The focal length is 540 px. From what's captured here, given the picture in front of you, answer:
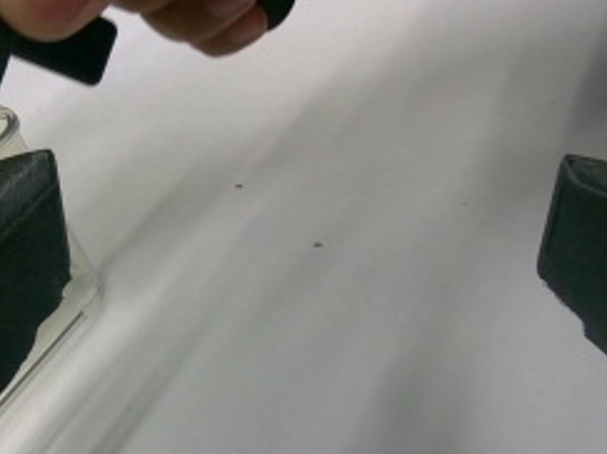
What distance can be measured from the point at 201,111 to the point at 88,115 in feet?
0.206

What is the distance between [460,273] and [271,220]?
7.3 cm

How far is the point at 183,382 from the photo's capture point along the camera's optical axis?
17.1 centimetres

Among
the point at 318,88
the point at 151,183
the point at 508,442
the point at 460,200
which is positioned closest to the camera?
the point at 508,442

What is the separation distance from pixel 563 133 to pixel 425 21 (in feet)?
0.383

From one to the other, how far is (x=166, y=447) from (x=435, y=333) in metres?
0.089

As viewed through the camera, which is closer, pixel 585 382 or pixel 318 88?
pixel 585 382

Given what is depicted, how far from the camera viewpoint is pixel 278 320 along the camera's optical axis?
184 mm

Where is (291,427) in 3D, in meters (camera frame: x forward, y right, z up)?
(0.159, -0.004, -0.058)

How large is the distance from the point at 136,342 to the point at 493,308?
0.118m

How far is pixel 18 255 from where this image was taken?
79 millimetres

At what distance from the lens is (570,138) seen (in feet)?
0.763

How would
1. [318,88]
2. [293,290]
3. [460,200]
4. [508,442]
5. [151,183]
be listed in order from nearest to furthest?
[508,442]
[293,290]
[460,200]
[151,183]
[318,88]

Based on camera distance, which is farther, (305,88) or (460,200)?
(305,88)

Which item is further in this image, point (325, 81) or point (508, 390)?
point (325, 81)

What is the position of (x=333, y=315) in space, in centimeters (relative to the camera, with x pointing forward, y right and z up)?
(18.4, 1.0, -2.9)

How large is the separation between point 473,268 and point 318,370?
6.5 centimetres

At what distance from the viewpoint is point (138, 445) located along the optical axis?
15.9cm

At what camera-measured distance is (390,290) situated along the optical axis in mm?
188

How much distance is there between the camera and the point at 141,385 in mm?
172

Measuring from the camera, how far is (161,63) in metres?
0.308

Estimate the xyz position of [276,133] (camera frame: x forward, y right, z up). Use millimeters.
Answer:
(253, -13, 44)

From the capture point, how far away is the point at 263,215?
21.8cm
